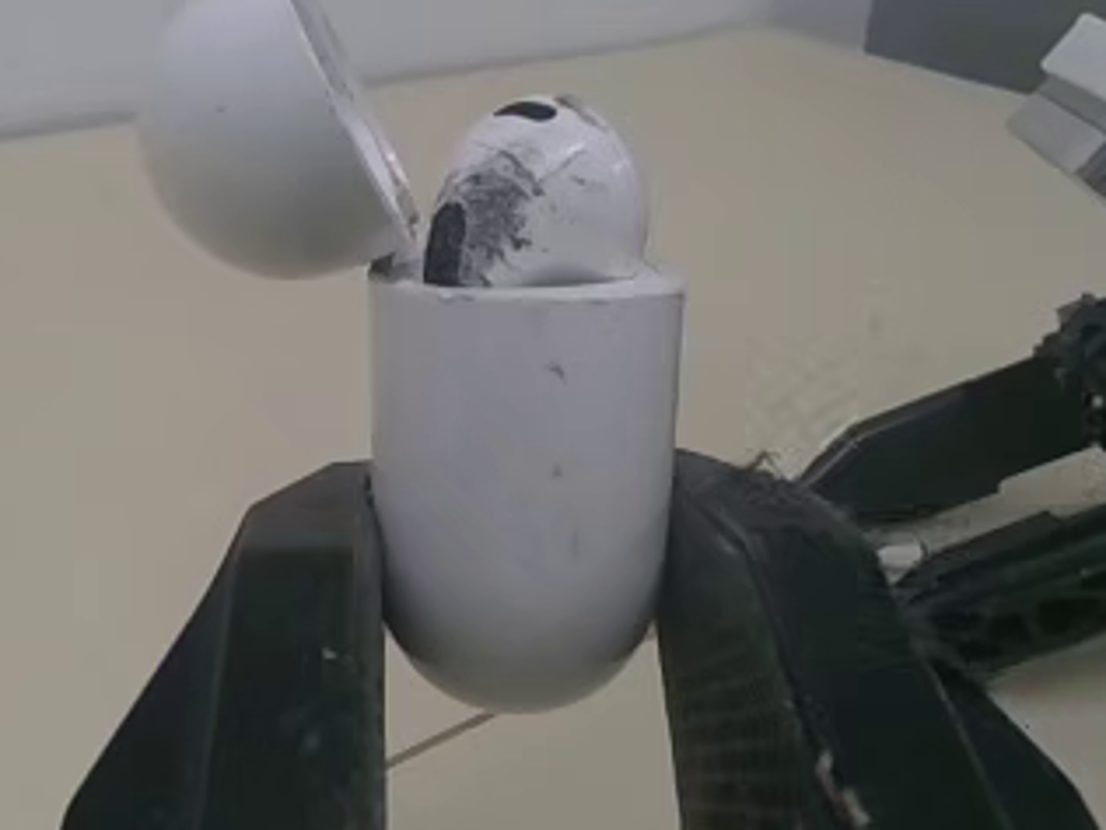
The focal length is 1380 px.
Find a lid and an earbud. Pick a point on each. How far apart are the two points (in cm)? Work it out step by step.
Lid: at (274, 166), depth ≈ 8.3 cm
Earbud: at (544, 208), depth ≈ 8.3 cm
Gap in the image plane ≈ 1.6 cm
Depth gap = 8.3 − 8.3 = 0.0 cm
Distance = √(gap in the image plane² + depth gap²) = √(1.6² + 0.0²) = 1.6 cm
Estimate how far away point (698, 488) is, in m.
0.09
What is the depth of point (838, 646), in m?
0.07
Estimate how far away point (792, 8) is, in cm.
83.8
